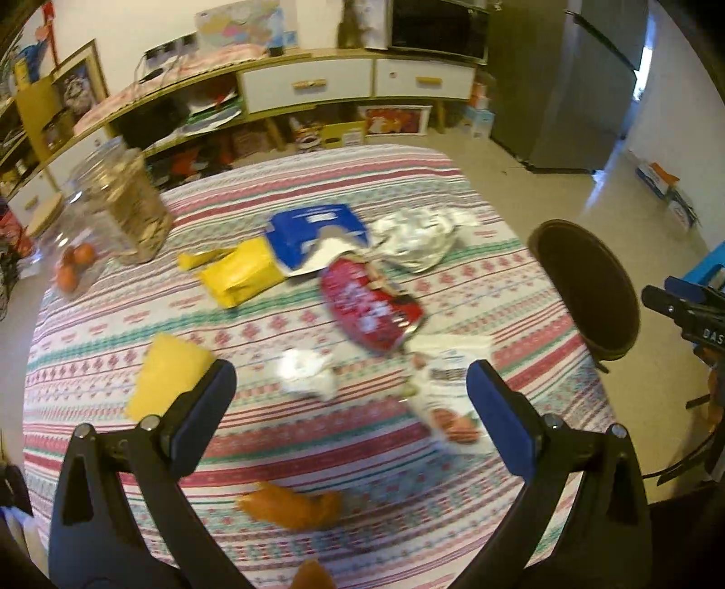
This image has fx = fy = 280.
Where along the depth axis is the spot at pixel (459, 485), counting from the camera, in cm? 15.8 centimeters
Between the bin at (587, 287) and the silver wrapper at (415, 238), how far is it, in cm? 44.6 centimeters
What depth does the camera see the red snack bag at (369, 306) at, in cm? 20.1 centimeters
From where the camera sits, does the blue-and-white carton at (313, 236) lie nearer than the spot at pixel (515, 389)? No
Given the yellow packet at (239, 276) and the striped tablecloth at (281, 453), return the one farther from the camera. The yellow packet
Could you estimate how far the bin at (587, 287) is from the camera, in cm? 40.6 centimeters
